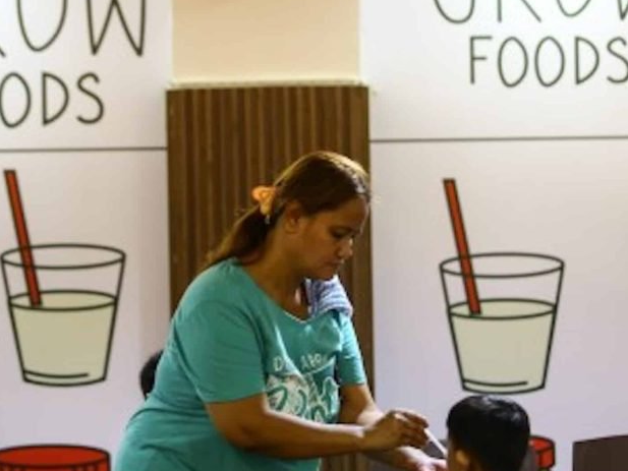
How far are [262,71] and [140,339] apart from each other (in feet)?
3.42

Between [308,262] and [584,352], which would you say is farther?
[584,352]

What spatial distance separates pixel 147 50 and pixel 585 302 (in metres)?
1.72

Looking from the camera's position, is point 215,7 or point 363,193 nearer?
point 363,193

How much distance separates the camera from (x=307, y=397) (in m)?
3.63

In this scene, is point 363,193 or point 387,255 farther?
point 387,255

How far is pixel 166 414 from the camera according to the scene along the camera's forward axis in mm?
3546

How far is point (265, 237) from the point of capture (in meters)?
3.63

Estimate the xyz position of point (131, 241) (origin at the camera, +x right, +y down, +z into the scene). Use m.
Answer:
(-0.62, 0.02, 7.40)

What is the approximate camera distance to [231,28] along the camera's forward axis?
23.4 feet

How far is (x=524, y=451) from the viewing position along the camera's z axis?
13.8 ft

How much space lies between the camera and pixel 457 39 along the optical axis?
23.8 feet

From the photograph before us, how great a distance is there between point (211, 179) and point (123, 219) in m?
0.47

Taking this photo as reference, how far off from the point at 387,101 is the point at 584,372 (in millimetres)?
1149

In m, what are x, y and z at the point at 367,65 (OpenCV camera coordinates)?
(0.18, -0.57, 7.25)

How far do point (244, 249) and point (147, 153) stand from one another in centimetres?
376

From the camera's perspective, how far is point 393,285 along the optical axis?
7.35m

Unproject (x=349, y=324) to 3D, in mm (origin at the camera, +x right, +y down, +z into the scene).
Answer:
(65, 162, 3963)

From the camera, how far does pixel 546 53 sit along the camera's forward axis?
7262 millimetres

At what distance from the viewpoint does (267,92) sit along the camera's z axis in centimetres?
702

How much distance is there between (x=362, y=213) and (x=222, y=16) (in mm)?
3680
